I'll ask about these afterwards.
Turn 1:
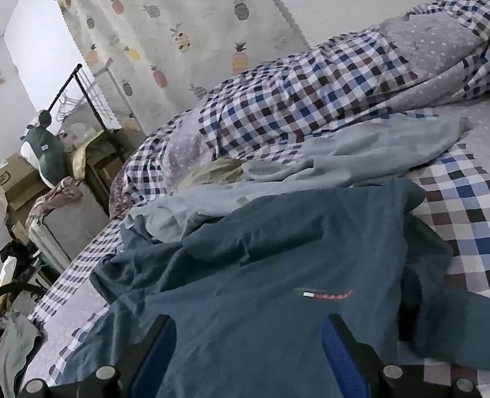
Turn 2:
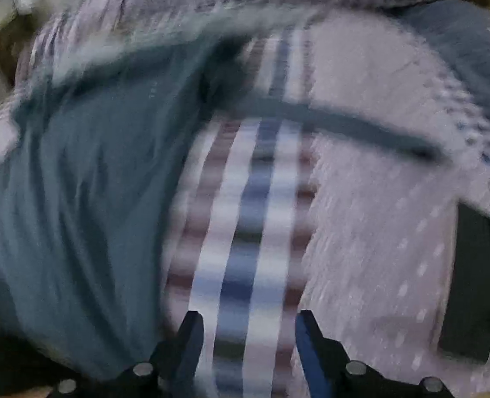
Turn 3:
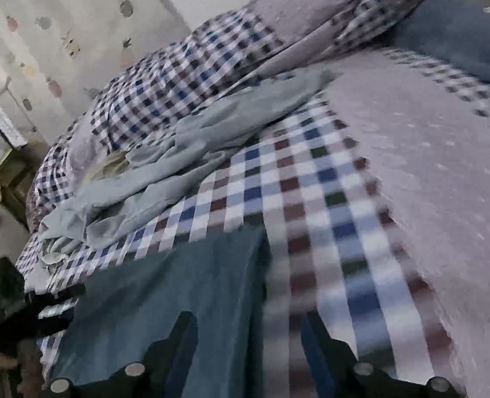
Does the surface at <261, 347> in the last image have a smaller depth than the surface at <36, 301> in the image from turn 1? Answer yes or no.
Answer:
Yes
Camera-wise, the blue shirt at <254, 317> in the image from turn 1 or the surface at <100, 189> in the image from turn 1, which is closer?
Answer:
The blue shirt at <254, 317> in the image from turn 1
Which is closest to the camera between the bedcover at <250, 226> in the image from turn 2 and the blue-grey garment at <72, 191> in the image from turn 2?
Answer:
The bedcover
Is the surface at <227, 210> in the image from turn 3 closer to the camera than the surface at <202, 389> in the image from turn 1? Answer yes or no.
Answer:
No
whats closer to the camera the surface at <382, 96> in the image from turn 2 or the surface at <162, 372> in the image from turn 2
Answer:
The surface at <162, 372> in the image from turn 2
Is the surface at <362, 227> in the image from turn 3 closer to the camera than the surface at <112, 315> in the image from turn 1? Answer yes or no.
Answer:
Yes
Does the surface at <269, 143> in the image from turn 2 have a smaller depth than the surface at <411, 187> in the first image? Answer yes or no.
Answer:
No
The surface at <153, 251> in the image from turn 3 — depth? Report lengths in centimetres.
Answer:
35.9 centimeters
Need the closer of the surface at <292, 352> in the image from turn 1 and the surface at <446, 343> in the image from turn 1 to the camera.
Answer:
The surface at <446, 343> in the image from turn 1
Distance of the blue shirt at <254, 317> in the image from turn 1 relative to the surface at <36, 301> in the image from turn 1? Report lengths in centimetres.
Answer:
175.3 centimeters
